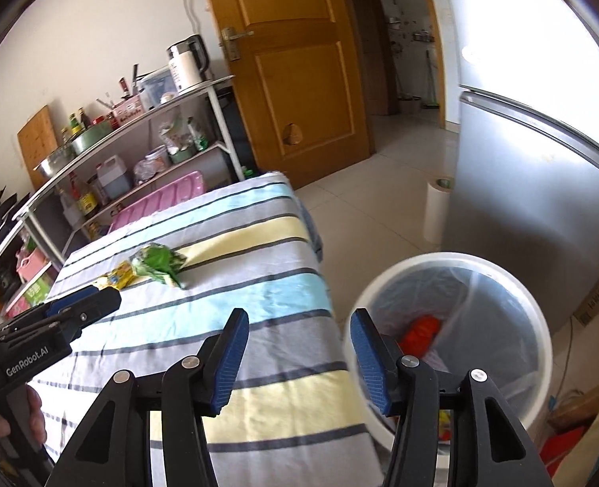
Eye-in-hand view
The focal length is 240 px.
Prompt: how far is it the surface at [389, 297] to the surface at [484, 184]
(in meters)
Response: ~0.422 meters

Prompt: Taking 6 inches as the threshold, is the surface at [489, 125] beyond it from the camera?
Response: yes

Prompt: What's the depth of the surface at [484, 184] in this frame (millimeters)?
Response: ~443 millimeters

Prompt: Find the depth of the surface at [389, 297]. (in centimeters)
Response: ~27.5 centimeters

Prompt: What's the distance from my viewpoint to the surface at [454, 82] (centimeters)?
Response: ~150.2 centimeters

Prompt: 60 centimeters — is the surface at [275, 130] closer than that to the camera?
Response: no

